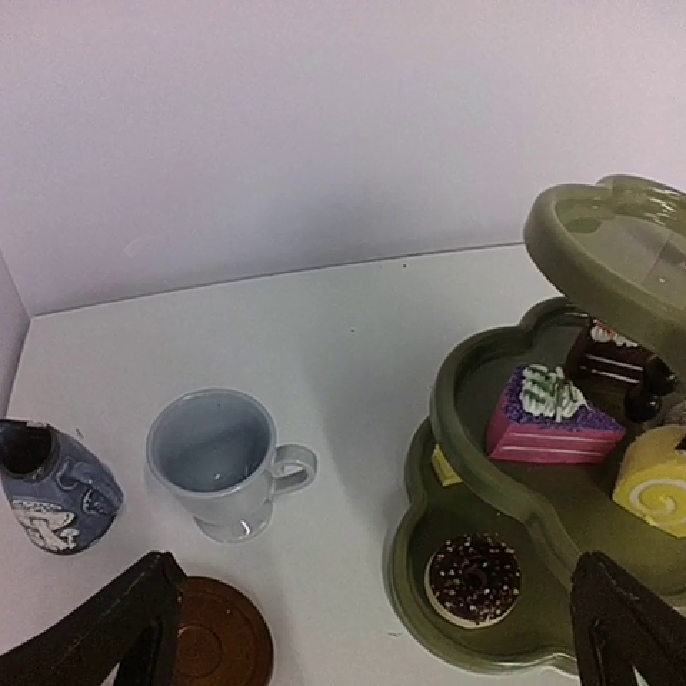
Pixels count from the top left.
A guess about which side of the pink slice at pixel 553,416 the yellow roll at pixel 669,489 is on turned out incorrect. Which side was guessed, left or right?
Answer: Left.
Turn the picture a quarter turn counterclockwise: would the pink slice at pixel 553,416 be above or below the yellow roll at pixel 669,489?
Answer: Below.
